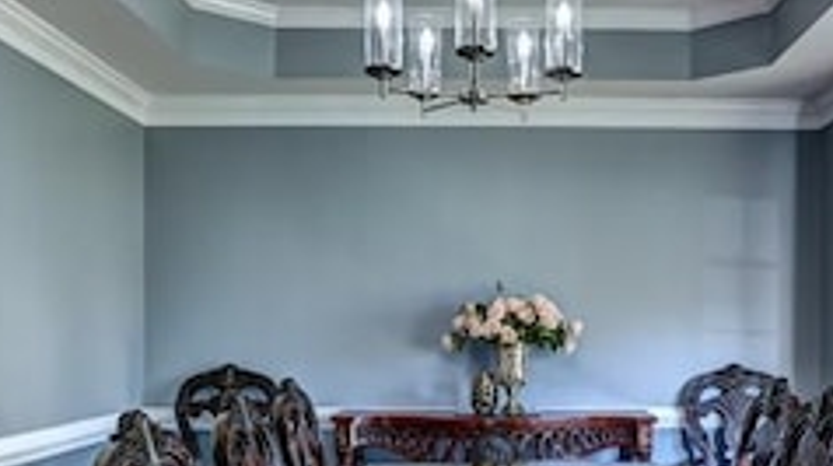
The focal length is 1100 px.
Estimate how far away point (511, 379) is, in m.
4.664
